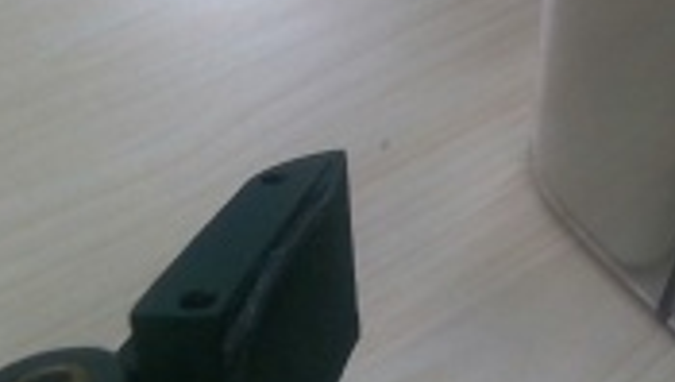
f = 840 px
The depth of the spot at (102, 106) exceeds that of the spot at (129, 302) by 4.6 cm.
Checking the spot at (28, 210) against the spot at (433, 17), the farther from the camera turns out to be the spot at (433, 17).
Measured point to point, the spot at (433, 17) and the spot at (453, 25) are 0.8 cm apart.
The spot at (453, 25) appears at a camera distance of 30.7 cm.
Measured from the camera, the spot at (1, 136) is 28.7 cm away.
